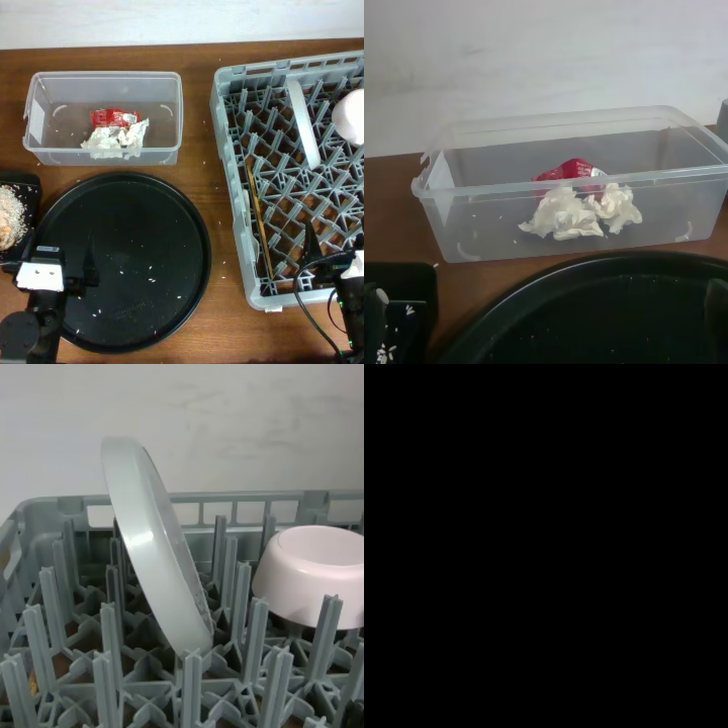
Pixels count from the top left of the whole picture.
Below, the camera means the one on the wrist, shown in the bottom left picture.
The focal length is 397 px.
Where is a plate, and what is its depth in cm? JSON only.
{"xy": [155, 538], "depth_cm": 23.1}
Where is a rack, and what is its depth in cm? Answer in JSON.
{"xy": [15, 549], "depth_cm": 39.6}
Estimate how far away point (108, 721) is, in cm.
25.9
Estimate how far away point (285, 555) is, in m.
0.33
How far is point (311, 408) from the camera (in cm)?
51.2
